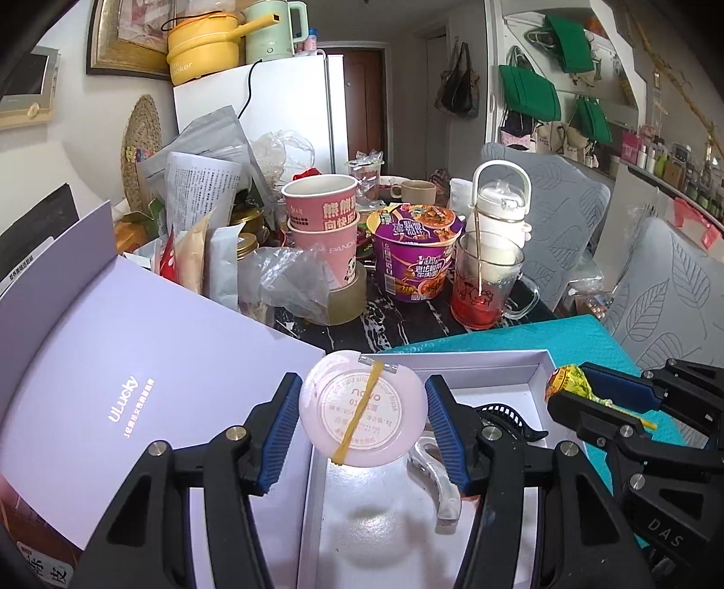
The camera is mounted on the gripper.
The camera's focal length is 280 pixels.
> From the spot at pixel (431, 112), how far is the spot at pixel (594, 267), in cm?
Roughly 207.4 cm.
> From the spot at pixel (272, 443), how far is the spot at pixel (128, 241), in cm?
Roughly 41.8 cm.
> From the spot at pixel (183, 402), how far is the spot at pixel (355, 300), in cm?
Roughly 25.8 cm.
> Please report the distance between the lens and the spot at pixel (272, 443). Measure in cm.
The depth is 7.6 cm.
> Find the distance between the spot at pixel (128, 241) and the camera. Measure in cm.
Its depth is about 30.2 cm.
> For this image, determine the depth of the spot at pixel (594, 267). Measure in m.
Looks like 1.188 m.
